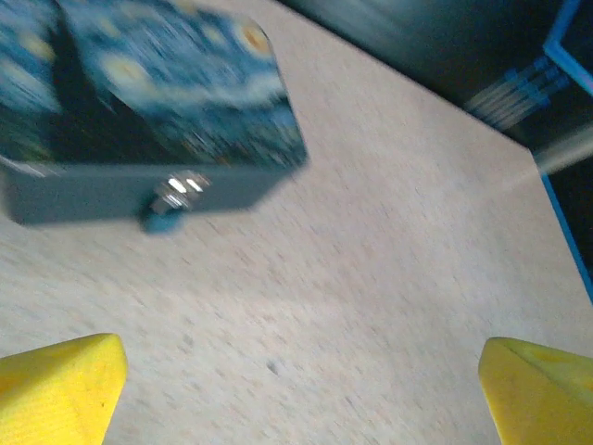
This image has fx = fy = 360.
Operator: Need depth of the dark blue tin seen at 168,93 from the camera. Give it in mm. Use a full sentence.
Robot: The dark blue tin seen at 168,93 sits 206 millimeters from the camera.
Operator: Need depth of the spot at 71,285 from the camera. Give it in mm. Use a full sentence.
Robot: The spot at 71,285 sits 208 millimeters from the camera.
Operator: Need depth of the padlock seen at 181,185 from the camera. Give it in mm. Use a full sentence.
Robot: The padlock seen at 181,185 sits 210 millimeters from the camera.
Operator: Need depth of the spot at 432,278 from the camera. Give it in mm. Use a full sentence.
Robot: The spot at 432,278 sits 401 millimeters from the camera.
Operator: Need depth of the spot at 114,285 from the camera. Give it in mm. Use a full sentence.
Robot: The spot at 114,285 sits 221 millimeters from the camera.
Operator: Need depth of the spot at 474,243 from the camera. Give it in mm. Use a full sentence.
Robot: The spot at 474,243 sits 482 millimeters from the camera.
